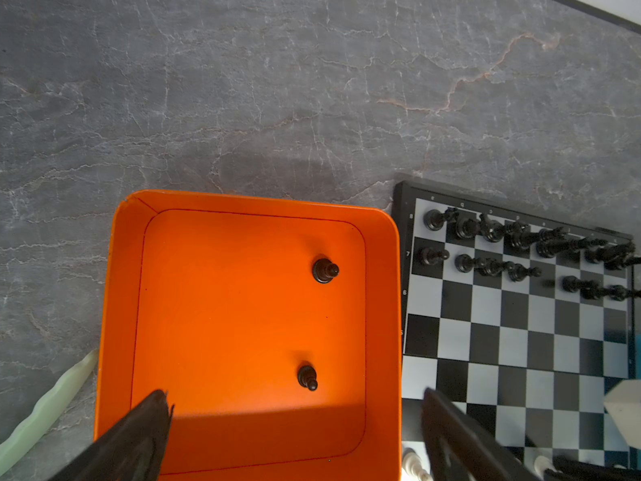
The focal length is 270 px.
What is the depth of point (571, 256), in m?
0.275
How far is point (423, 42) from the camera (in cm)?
28.3
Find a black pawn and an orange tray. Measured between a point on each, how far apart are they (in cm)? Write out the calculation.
Black pawn: at (432, 257), depth ≈ 23.1 cm
Orange tray: at (219, 314), depth ≈ 21.5 cm
Offset across the image ≈ 18.1 cm
Depth offset = 23.1 - 21.5 = 1.6 cm
Total distance = √(offset across the image² + depth offset²) = √(18.1² + 1.6²) = 18.2 cm
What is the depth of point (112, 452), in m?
0.067
